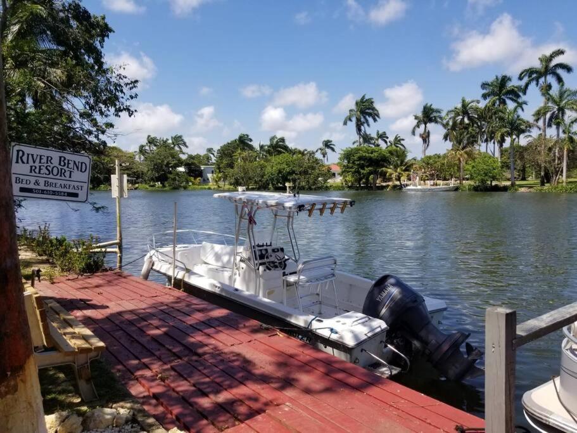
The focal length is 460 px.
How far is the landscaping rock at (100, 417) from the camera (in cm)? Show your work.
Edges: (83, 418), (117, 415)
Real size ~ 27.9 cm
Size in pixels = sqrt((117 - 83)**2 + (418 - 415)**2) = 34 px
Depth = focal length * real size / size in pixels = 460 * 27.9 / 34 = 377.5 cm
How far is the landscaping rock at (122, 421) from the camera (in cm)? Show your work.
Edges: (114, 420), (131, 420)
Real size ~ 15.2 cm
Size in pixels = 131 - 114 = 17 px
Depth = focal length * real size / size in pixels = 460 * 15.2 / 17 = 411.3 cm
